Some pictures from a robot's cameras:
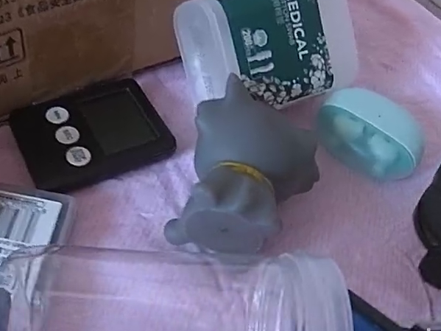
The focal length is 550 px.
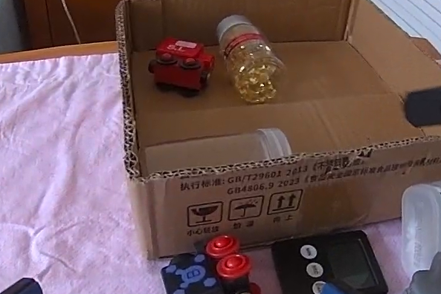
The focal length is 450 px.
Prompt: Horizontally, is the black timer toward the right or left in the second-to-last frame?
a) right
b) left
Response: b

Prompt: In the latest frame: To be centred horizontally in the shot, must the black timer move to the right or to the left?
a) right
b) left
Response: b

